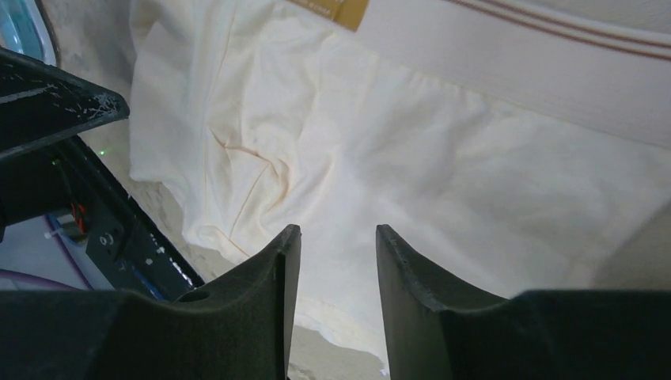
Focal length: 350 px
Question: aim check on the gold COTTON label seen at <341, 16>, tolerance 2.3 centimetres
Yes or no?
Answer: No.

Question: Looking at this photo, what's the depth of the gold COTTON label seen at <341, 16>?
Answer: Around 17.0 centimetres.

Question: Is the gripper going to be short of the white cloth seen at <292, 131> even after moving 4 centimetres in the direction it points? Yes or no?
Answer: Yes.

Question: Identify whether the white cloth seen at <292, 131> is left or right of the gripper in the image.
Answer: Left.

